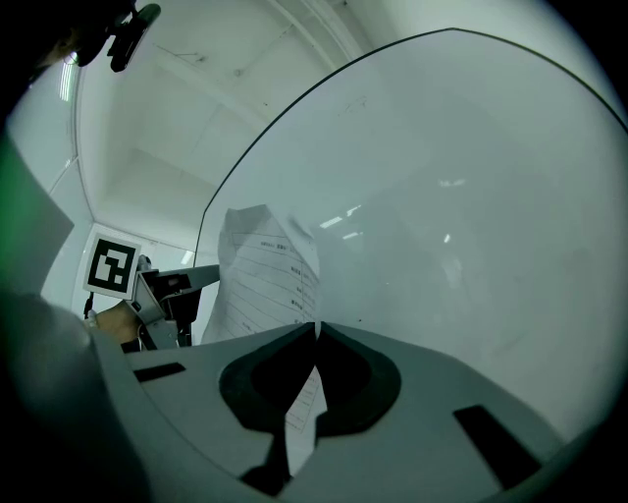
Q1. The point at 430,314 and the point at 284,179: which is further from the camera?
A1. From the camera's viewpoint, the farther of the point at 430,314 and the point at 284,179 is the point at 284,179.

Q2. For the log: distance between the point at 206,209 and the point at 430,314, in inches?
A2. From the point at 206,209 to the point at 430,314 it is 33.3 in.

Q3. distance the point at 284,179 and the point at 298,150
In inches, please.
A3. The 3D distance between the point at 284,179 and the point at 298,150 comes to 2.2 in.

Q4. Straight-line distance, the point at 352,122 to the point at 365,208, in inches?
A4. Measured point to point, the point at 352,122 and the point at 365,208 are 5.5 in apart.

